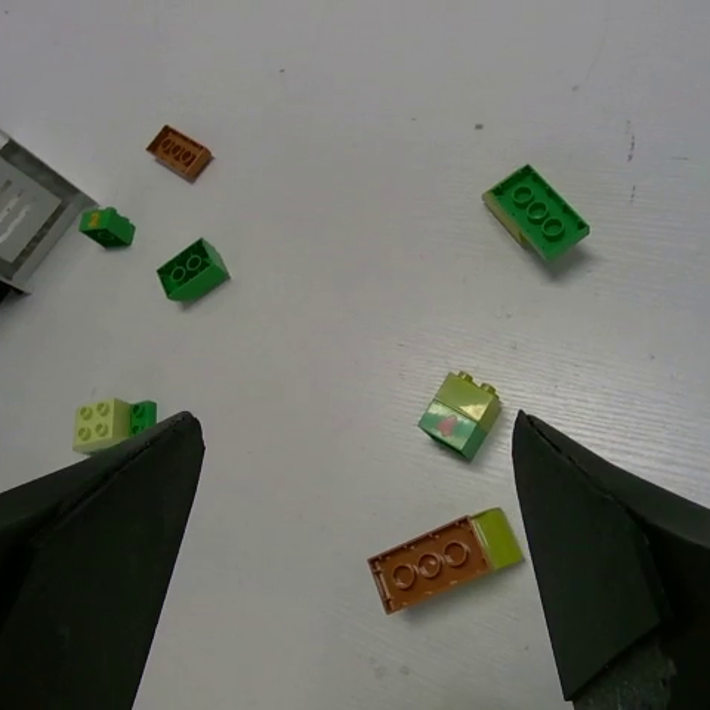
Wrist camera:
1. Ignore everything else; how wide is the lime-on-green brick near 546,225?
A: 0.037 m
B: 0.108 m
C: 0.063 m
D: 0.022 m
A
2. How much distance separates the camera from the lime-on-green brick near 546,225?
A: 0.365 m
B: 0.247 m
A
